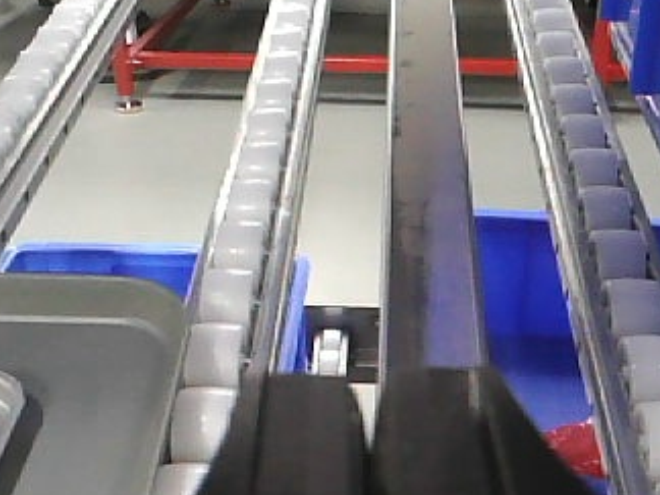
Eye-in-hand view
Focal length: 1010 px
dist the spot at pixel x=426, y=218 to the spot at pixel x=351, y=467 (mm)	346
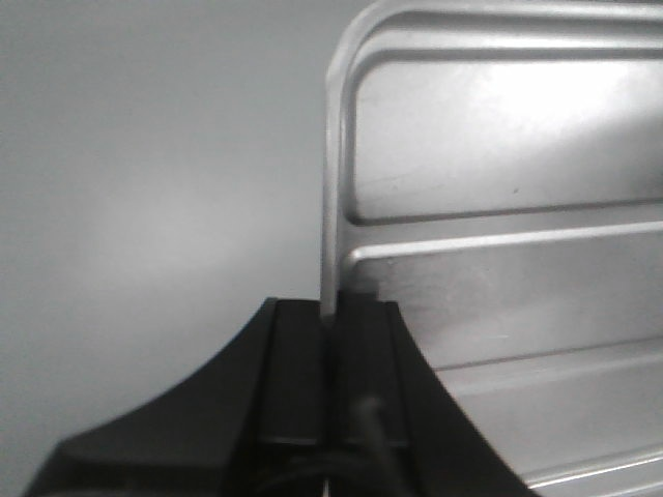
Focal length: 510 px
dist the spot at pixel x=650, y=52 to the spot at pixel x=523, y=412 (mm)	110
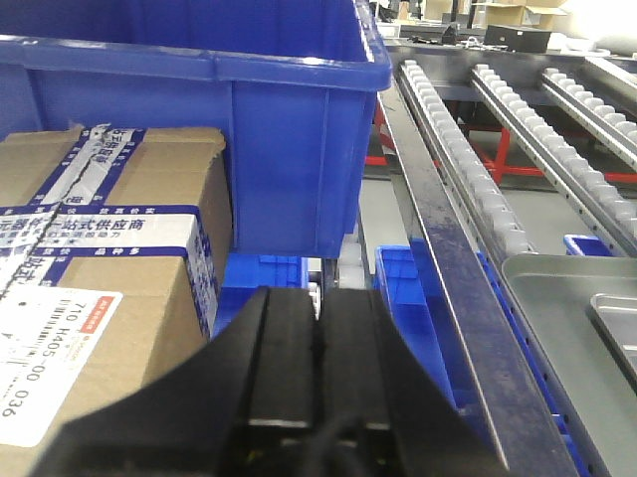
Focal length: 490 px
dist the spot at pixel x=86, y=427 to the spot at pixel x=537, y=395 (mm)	291
